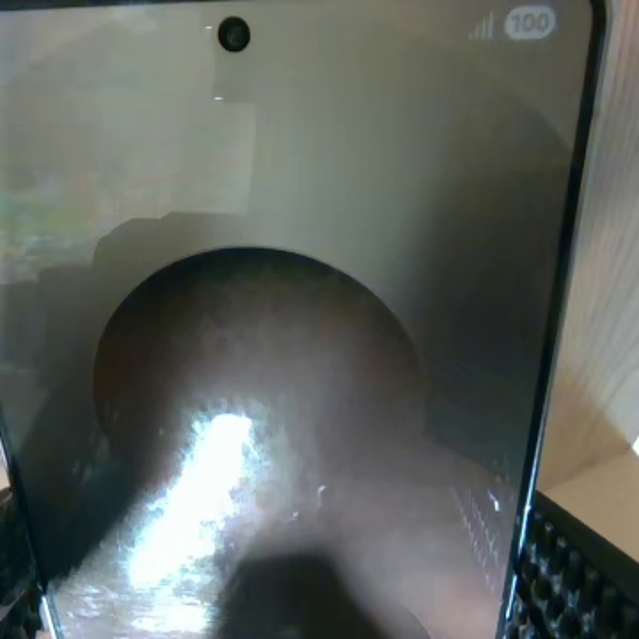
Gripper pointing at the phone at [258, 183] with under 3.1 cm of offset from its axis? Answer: nope
